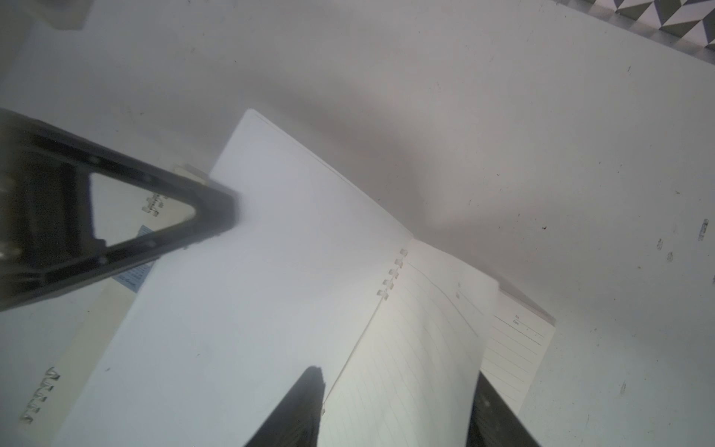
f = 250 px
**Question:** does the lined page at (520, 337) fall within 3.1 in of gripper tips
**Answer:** No.

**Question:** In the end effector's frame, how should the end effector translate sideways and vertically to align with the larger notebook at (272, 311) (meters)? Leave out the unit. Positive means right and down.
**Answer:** [-0.065, 0.032]

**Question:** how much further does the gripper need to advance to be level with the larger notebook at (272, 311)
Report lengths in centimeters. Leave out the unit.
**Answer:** 6.2

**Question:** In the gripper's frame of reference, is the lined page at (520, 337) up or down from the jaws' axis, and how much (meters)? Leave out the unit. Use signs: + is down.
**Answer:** 0.088

